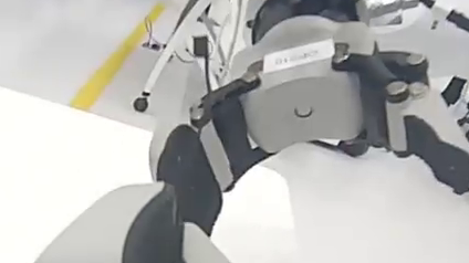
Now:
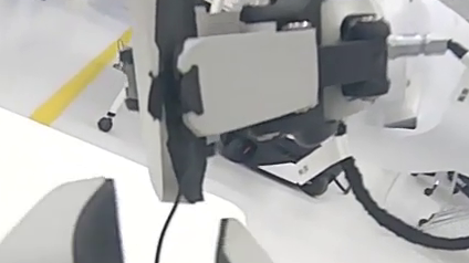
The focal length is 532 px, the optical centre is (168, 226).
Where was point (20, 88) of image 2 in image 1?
[56, 76]
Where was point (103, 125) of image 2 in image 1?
[139, 105]
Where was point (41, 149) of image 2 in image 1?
[89, 135]
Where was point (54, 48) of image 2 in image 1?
[84, 32]
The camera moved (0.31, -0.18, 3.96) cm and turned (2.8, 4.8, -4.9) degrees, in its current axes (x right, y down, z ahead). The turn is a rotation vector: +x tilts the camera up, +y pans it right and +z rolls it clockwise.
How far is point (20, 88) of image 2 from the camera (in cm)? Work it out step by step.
Same point in image 1: (56, 76)
Lens distortion: small
With the camera's turn undone = (56, 76) rotated by (-2.8, -4.8, 4.9) degrees = (23, 90)
Parallax in x = 23 - 20 = 3 px, too small to triangulate
Depth by eye ≈ 255.4 cm
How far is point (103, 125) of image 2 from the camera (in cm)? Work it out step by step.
Same point in image 1: (139, 105)
Lens distortion: small
With the camera's turn undone = (139, 105) rotated by (-2.8, -4.8, 4.9) degrees = (104, 127)
Parallax in y = 127 - 125 = 2 px, too small to triangulate
Depth by eye ≈ 253.5 cm
